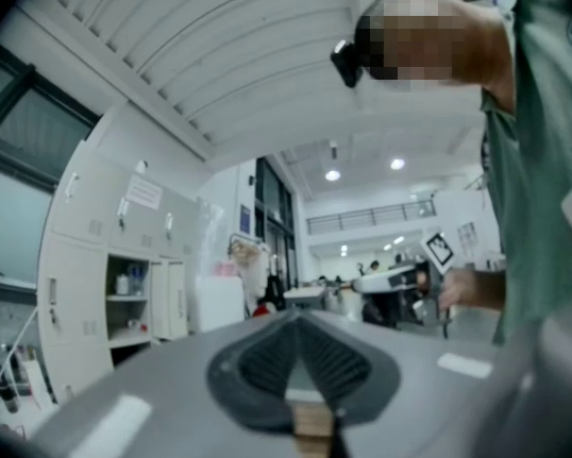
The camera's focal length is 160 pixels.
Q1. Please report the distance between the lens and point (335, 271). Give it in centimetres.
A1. approximately 618.5 cm

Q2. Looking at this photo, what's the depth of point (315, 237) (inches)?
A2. approximately 254.0 in

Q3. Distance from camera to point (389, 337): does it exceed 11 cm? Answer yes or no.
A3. no

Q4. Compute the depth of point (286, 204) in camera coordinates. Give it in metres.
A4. approximately 5.923 m

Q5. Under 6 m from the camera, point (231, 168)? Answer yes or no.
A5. yes

